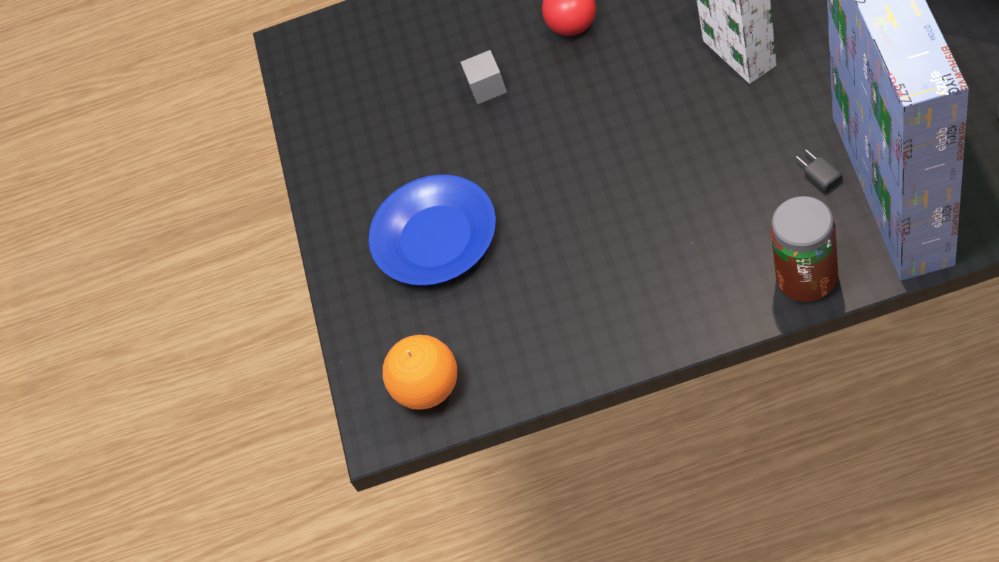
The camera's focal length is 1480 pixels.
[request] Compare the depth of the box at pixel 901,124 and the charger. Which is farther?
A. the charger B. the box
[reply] A
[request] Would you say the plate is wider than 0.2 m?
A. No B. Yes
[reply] A
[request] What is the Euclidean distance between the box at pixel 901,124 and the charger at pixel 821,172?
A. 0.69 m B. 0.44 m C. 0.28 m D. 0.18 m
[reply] C
